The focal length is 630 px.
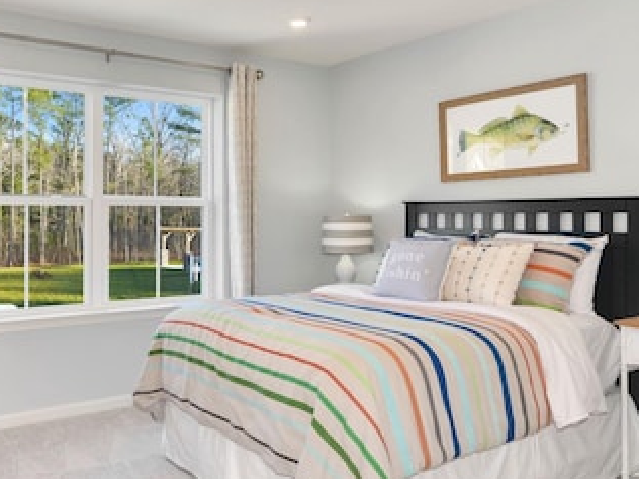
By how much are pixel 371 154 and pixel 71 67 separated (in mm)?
2276

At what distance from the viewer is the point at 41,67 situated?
3.62 m

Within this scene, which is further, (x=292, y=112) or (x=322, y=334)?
(x=292, y=112)

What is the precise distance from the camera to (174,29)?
13.0ft

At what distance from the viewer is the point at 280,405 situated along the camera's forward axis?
245cm

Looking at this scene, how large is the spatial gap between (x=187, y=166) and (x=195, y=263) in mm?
719

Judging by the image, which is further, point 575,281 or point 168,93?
point 168,93

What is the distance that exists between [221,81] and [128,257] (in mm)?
1436

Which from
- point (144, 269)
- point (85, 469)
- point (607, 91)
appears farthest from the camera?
point (144, 269)

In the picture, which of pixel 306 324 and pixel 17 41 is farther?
pixel 17 41

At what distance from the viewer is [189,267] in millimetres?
4589

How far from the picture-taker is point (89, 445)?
3.39 meters

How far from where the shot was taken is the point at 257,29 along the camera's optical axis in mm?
4063

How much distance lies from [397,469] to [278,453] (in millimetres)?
445

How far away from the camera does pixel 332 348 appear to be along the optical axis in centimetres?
245

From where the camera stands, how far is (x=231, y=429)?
268cm

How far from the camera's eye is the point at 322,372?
234 centimetres

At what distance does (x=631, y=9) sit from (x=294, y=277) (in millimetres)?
2741

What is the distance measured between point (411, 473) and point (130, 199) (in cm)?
267

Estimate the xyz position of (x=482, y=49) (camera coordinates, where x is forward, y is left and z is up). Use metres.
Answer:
(4.18, -0.99, 1.20)

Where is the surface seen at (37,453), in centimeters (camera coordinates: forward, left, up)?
(322, 149, -114)

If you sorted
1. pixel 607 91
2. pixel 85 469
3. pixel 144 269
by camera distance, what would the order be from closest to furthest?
pixel 85 469, pixel 607 91, pixel 144 269

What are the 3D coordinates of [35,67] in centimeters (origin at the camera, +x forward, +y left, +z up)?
(359, 174, 105)
